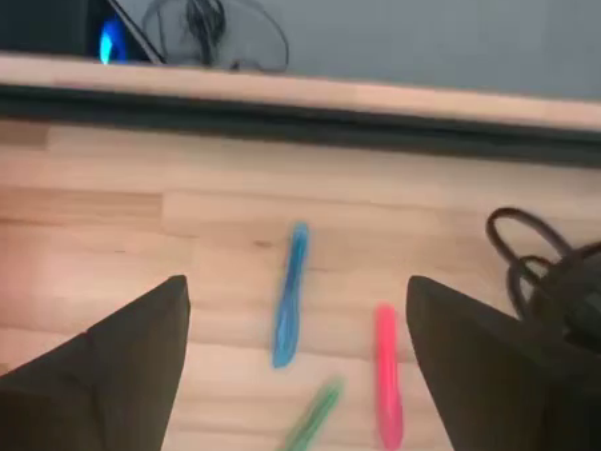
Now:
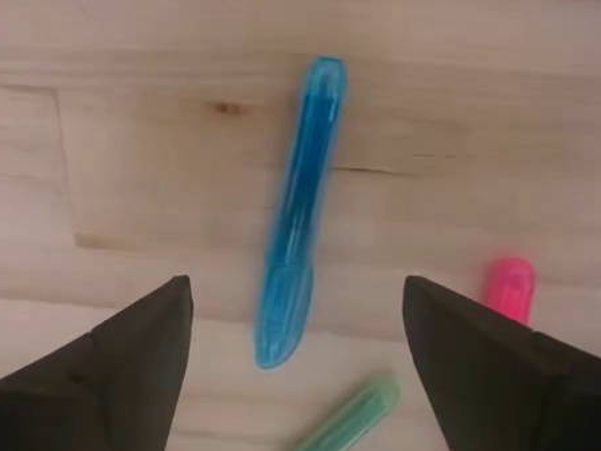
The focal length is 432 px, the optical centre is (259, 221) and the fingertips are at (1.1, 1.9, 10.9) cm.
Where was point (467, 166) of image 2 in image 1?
[363, 266]
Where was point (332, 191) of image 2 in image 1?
[306, 279]
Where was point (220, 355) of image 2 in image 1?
[254, 368]
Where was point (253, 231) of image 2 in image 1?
[271, 299]
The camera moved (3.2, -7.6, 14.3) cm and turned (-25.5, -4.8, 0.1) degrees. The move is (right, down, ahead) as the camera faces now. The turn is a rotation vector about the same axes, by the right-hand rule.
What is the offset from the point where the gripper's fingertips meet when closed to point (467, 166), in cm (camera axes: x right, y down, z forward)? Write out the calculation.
Same point in image 1: (363, 266)
Lens distortion: small
Corrected for the turn = (363, 266) rotated by (25.5, 4.8, -0.1) degrees = (410, 66)
Disparity in y = 66 − 166 = -100 px
Pixels from centre = 66 − 221 = -155 px
Depth = (focal length × move down − pixels from centre × move ahead) / disparity = (432 × (-7.6) − (-155) × 14.3) / (-100) = (-3283.2 − (-2216.5)) / (-100) = -1066.7 / (-100) = 10.7 cm
Right of the camera = (x − centre x) × depth / focal length = (467 − 259) × 10.7 / 432 = 5.2 cm
Down from the camera = (y − centre y) × depth / focal length = (166 − 221) × 10.7 / 432 = -1.4 cm
From the fingertips = (right, down, depth) − fingertips = (5.2, -1.4, 10.7) − (1.1, 1.9, 10.9) = (4.1, -3.3, -0.2) cm
Between the fingers? no
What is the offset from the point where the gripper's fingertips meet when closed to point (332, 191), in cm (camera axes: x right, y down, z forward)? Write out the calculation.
Same point in image 1: (306, 279)
Lens distortion: small
Corrected for the turn = (306, 279) rotated by (25.5, 4.8, -0.1) degrees = (346, 81)
Disparity in y = 81 − 191 = -110 px
Pixels from centre = 81 − 221 = -140 px
Depth = (focal length × move down − pixels from centre × move ahead) / disparity = (432 × (-7.6) − (-140) × 14.3) / (-110) = (-3283.2 − (-2002)) / (-110) = -1281.2 / (-110) = 11.6 cm
Right of the camera = (x − centre x) × depth / focal length = (332 − 259) × 11.6 / 432 = 2.0 cm
Down from the camera = (y − centre y) × depth / focal length = (191 − 221) × 11.6 / 432 = -0.8 cm
From the fingertips = (right, down, depth) − fingertips = (2.0, -0.8, 11.6) − (1.1, 1.9, 10.9) = (0.9, -2.7, 0.7) cm
Between the fingers? no
